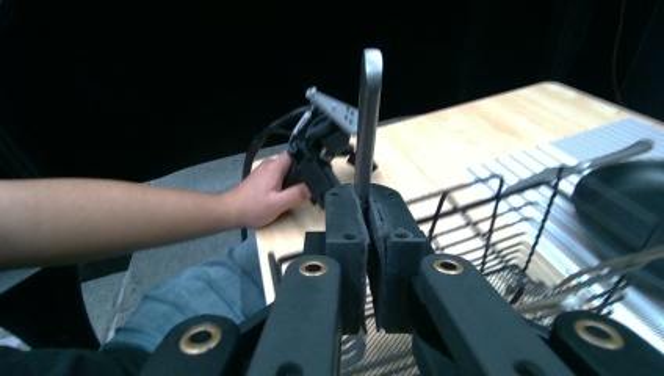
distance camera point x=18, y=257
About 32.3 centimetres.
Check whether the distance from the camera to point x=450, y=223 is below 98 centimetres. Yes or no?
Yes.
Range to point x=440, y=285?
About 6.4 centimetres.
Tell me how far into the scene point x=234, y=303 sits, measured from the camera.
About 43.4 centimetres.
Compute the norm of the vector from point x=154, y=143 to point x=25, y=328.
About 92.7 centimetres.
